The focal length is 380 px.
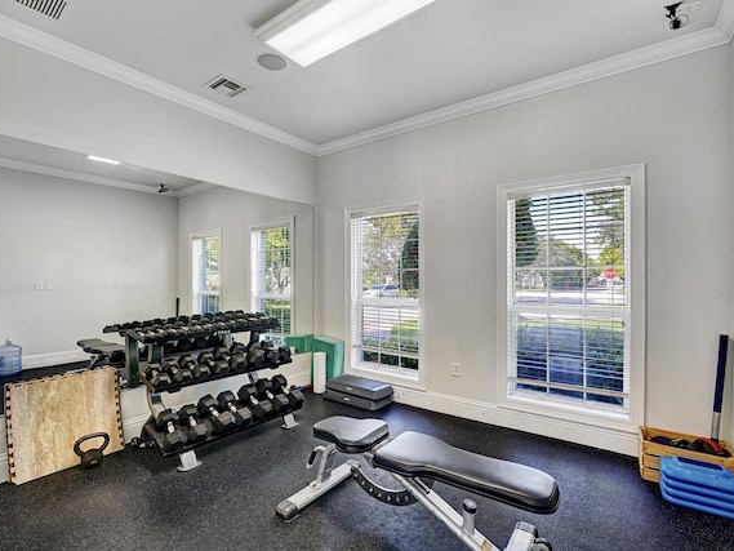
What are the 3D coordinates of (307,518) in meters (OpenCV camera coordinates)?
(-0.32, 1.30, 2.02)

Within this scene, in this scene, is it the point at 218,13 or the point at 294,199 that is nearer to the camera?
the point at 218,13

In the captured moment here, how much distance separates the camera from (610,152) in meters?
2.72

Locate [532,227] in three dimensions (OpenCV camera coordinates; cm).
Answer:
(137, -39, 309)

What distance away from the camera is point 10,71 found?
2.36m

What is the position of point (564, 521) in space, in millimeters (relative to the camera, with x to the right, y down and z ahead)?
(1049, 1308, 1982)

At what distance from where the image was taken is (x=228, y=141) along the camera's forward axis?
3.61m

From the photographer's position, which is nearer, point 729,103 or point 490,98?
point 729,103

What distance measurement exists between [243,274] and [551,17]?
131 inches

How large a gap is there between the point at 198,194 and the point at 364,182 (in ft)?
5.47

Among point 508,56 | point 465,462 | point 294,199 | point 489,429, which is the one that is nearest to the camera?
point 465,462

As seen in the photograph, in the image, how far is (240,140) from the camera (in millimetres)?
3708

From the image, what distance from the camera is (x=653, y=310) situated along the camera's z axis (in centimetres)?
257

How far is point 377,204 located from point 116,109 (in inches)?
91.9

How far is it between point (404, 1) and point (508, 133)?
156cm

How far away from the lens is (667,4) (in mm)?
2123

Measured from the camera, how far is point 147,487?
2.34 meters

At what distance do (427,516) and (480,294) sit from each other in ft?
6.01

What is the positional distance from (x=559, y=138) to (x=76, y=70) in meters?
3.54

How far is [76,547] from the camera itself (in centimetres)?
181

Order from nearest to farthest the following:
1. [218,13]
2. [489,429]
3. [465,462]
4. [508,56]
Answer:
[465,462]
[218,13]
[508,56]
[489,429]

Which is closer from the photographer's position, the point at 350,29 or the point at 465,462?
the point at 465,462

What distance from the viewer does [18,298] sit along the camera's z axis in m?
2.70
